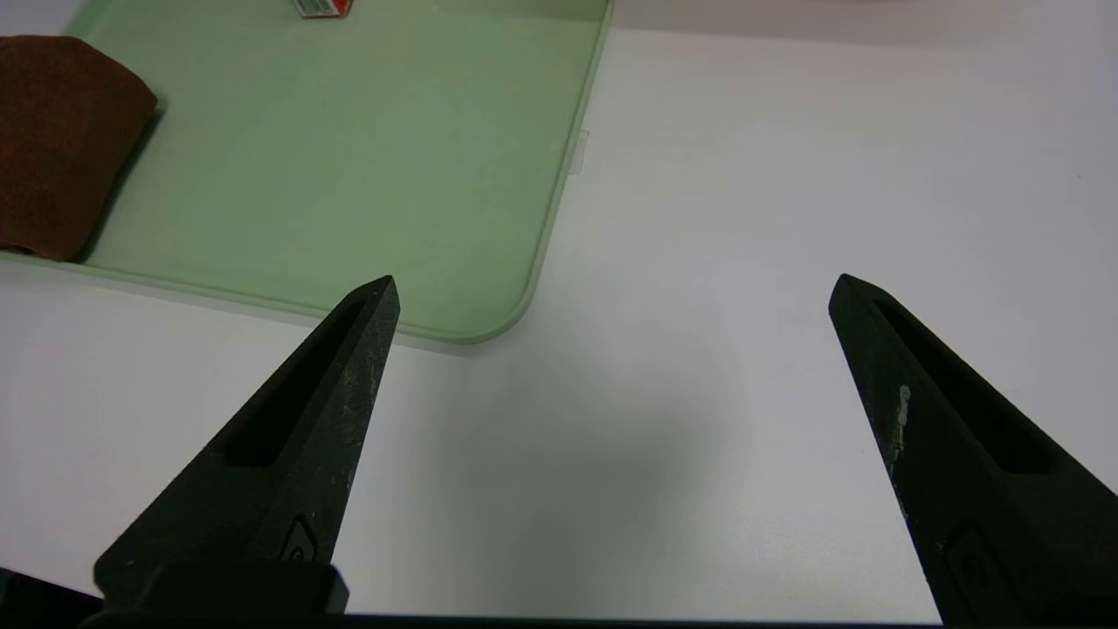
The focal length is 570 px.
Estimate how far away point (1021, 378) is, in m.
0.24
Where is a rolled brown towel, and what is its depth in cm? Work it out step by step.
Location: (61, 141)
Endpoints: (80, 40), (80, 260)
Size in the image = 260 − 40 = 220 px
Real size ≈ 12.4 cm
Depth = focal length × real size / size in the image = 570 × 12.4 / 220 = 32.1 cm
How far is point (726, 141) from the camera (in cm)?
30.2
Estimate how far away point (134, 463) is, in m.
0.27
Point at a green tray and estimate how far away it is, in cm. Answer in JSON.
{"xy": [367, 157], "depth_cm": 32.5}
